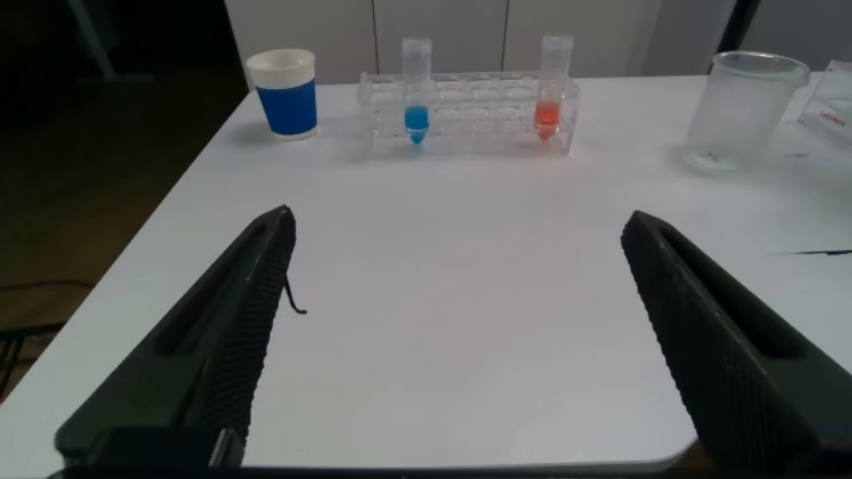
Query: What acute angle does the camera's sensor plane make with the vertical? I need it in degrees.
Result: 40
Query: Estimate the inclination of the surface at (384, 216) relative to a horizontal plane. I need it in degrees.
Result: 0
